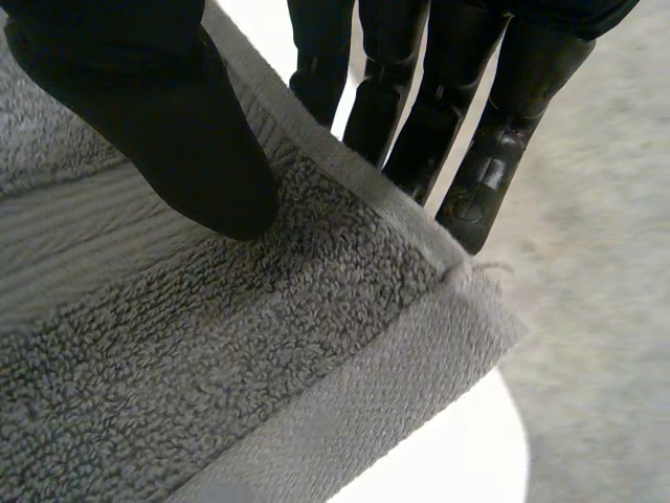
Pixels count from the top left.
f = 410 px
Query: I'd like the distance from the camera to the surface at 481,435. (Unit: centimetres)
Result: 46
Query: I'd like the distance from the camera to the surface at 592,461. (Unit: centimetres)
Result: 53
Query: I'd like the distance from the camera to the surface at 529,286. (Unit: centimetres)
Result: 53
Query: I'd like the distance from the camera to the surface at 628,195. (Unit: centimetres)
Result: 46
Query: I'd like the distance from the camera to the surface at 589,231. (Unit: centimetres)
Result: 49
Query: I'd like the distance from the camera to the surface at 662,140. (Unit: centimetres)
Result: 44
